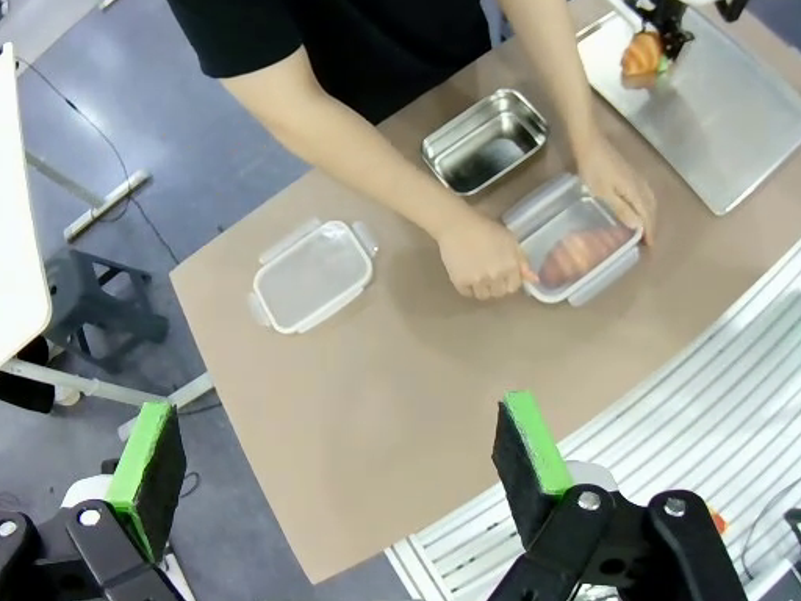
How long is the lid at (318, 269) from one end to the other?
It measures roughly 229 millimeters.
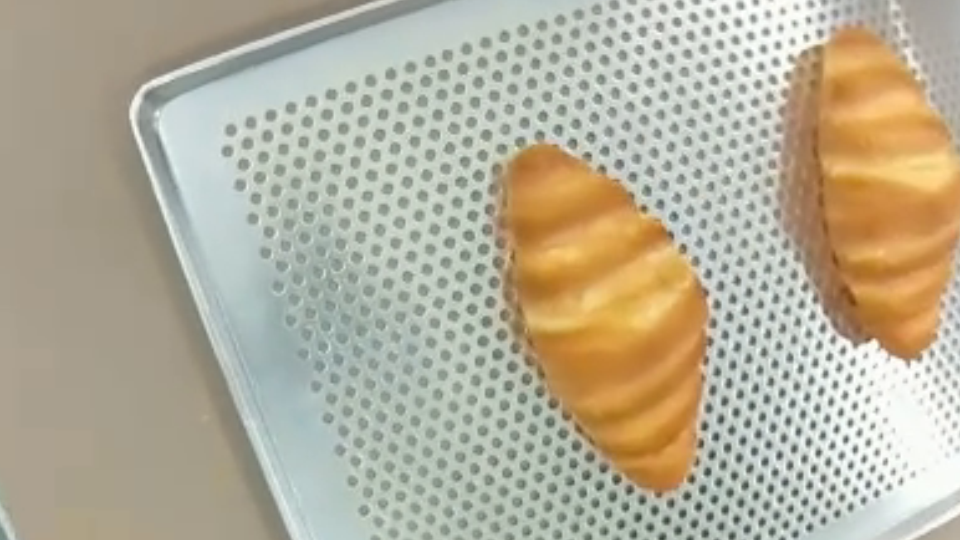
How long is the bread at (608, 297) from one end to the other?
It measures roughly 142 millimeters.
